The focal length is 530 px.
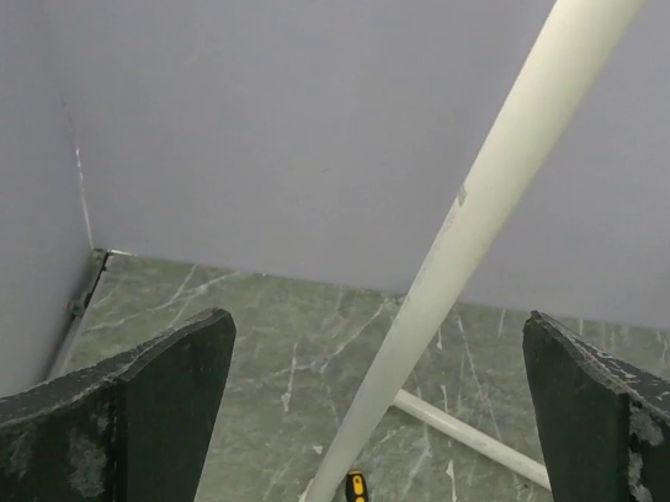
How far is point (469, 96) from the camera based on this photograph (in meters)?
0.613

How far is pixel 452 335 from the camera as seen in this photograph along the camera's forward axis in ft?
2.751

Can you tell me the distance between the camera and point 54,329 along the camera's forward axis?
73.0 centimetres

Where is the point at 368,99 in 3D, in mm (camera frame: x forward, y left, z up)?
(628, -41, 179)

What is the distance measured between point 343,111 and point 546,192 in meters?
0.304

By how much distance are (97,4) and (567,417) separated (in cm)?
62.5

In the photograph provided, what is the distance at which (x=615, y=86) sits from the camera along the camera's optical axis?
0.592 m

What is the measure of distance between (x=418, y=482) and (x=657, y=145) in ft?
1.758

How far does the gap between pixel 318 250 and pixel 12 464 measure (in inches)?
29.63

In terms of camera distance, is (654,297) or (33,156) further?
(654,297)

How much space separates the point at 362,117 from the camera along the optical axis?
0.648 metres

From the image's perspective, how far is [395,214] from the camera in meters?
0.757

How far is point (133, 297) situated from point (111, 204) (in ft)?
0.438

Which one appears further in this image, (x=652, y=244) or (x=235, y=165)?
(x=652, y=244)

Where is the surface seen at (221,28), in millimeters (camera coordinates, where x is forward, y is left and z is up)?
(584, 119, 237)

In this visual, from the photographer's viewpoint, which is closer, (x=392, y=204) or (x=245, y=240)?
(x=392, y=204)

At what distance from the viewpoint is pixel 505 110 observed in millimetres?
199

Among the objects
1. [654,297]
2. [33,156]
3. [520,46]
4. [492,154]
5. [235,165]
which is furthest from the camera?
[654,297]

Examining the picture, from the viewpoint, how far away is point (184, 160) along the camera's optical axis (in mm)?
718

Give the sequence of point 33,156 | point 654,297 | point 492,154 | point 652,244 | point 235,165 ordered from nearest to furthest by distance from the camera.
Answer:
point 492,154, point 33,156, point 235,165, point 652,244, point 654,297

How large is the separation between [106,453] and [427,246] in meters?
0.732

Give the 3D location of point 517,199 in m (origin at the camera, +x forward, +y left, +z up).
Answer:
(0.222, -0.079, 0.022)

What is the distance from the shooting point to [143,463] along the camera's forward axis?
10.2cm
